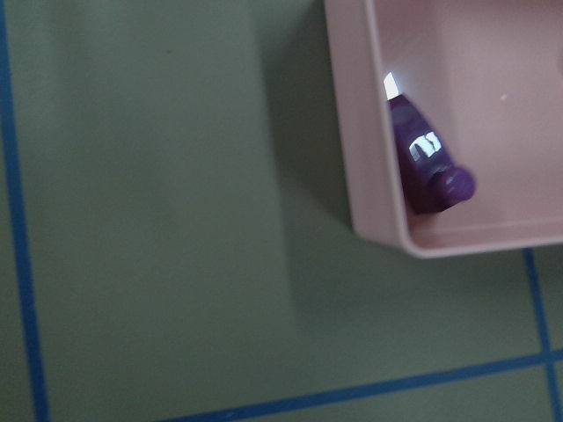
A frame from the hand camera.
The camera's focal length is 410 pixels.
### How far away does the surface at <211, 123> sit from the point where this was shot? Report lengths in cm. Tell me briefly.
From the lens, the surface at <211, 123> is about 31.8 centimeters away.

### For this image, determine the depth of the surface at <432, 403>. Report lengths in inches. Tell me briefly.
The camera is separated from the surface at <432, 403> by 13.0 inches.

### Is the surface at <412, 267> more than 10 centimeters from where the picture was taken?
yes

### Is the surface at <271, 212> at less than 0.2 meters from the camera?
no

